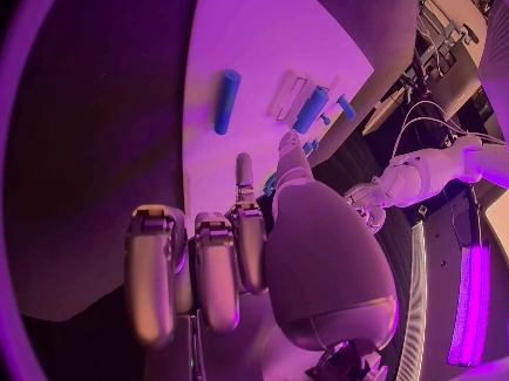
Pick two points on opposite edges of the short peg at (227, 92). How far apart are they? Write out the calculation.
Physical size ≈ 4.7 cm
Edges: (217, 132), (233, 71)
Size in the image = √((233 - 217)² + (132 - 71)²) = 63 px
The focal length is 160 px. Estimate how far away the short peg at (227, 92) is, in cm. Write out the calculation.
Depth = focal length × physical size / size in the image = 160 × 4.7 / 63 = 11.9 cm
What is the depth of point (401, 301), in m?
1.382
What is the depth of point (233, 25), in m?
0.082
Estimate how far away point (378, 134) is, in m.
2.178
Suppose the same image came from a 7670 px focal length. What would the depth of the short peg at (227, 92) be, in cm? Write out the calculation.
Depth = focal length × physical size / size in the image = 7670 × 4.7 / 63 = 572.2 cm
